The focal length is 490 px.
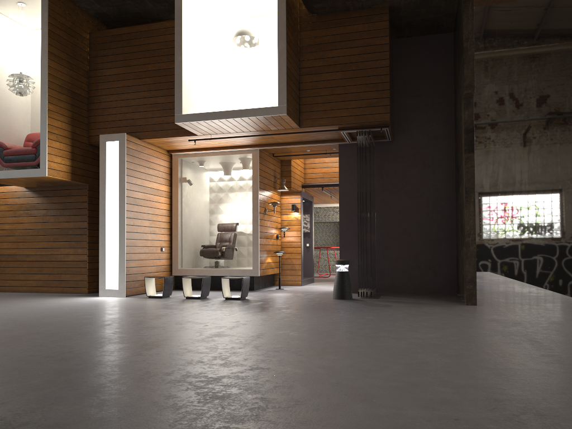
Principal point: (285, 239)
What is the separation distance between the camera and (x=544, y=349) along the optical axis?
13.6ft

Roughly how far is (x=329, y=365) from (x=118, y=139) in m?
7.26

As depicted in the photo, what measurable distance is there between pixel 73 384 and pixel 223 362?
105 centimetres

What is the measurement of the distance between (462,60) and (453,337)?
4.93 meters

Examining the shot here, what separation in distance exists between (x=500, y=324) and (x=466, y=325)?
408 mm

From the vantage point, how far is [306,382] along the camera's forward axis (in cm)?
316

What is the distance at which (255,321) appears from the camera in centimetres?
594

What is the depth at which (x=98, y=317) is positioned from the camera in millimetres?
6429

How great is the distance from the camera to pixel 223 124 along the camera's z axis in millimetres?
8632

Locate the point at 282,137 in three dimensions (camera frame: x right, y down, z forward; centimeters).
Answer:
(-7, -199, 967)

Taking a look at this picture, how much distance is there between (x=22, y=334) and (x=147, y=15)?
7651mm

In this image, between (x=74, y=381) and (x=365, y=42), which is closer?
(x=74, y=381)

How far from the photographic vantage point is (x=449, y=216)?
955 cm

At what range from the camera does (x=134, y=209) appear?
9.56m

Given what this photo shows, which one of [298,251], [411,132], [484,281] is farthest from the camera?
[484,281]

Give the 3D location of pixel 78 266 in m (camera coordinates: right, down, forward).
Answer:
(-4.23, 0.55, 10.08)

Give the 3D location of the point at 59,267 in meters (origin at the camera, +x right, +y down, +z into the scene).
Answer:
(-4.68, 0.59, 10.23)

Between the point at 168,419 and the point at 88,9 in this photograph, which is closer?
the point at 168,419

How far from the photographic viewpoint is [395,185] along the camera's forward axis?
9.83m

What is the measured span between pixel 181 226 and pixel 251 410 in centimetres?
877

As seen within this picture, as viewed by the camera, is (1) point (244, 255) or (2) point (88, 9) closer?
(2) point (88, 9)

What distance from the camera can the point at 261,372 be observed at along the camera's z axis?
11.3ft

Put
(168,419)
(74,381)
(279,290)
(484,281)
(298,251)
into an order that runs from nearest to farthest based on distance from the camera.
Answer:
1. (168,419)
2. (74,381)
3. (279,290)
4. (298,251)
5. (484,281)
